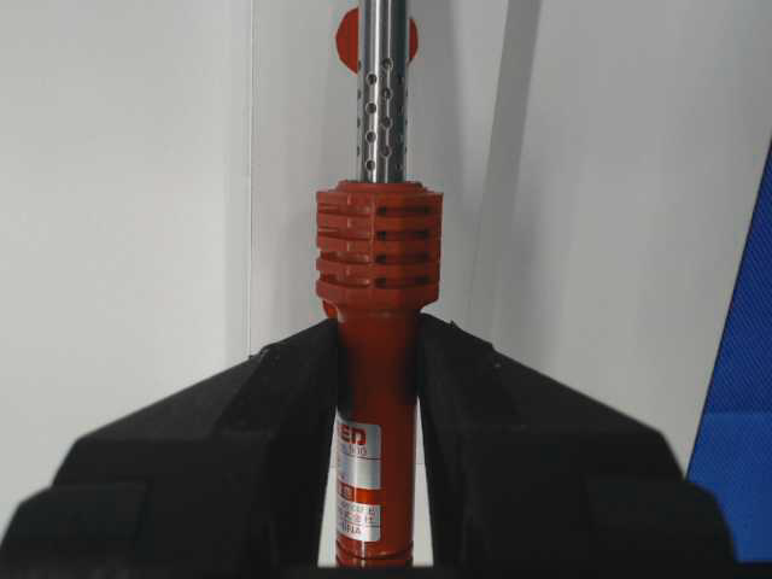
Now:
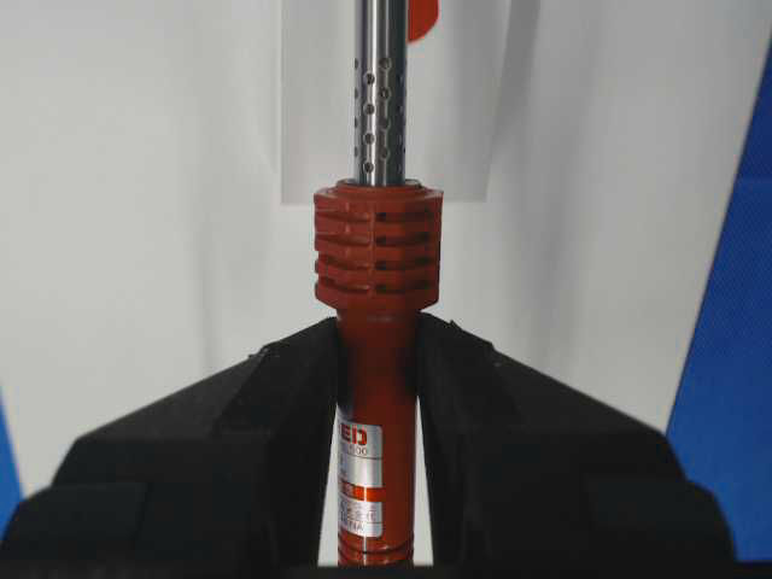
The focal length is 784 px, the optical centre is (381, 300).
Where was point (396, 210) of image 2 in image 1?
moved
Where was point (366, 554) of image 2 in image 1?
moved
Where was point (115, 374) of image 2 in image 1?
out of view
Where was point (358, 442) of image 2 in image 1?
moved
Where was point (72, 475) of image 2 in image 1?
on the gripper
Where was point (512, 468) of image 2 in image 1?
on the gripper
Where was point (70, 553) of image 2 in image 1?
on the gripper
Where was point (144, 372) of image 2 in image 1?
out of view
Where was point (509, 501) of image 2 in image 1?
on the gripper
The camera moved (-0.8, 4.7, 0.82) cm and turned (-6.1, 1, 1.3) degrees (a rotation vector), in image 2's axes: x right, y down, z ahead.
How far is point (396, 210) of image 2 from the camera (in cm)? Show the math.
In image 1: it moved, so can't triangulate
Depth ≈ 14.4 cm
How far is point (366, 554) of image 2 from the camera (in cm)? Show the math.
In image 1: it moved, so can't triangulate
Depth ≈ 16.2 cm
